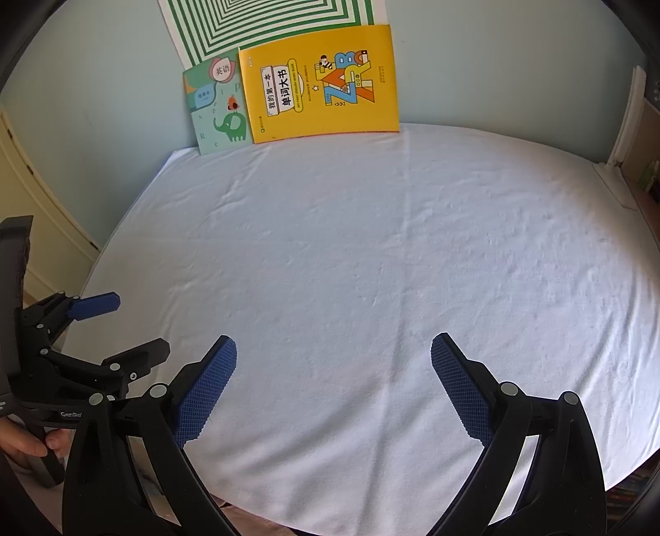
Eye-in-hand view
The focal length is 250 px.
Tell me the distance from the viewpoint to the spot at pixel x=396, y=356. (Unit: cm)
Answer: The depth is 21.0 cm.
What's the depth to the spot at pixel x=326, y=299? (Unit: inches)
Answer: That's 10.1 in.
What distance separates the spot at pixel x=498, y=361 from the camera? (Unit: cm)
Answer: 18.5 cm or so.
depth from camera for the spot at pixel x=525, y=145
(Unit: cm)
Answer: Around 36.7 cm.
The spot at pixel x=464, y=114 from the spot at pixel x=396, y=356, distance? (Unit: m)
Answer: The distance is about 0.486 m.
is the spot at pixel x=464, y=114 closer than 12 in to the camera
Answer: No
